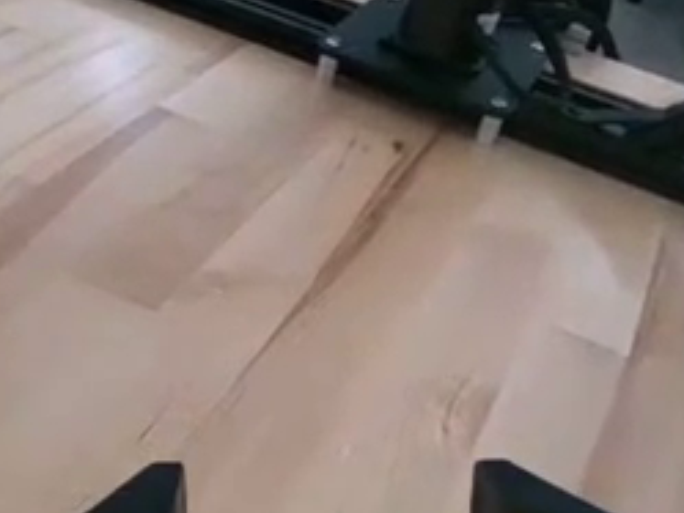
[request] Need depth of point x=276, y=456 from the camera.
[reply] ~32.3cm
[request] distance from camera to point x=583, y=108?
[reply] ~58.8cm
[request] Distance from point x=135, y=314 to point x=487, y=113?
[reply] ~28.4cm
[request] From point x=267, y=179, how far is point x=276, y=456?
[reply] ~19.6cm
[request] Distance of point x=234, y=352 from the lens?
[reply] ~36.3cm
[request] Between point x=234, y=352 and point x=223, y=358, how far is it?
[reply] ~0.6cm
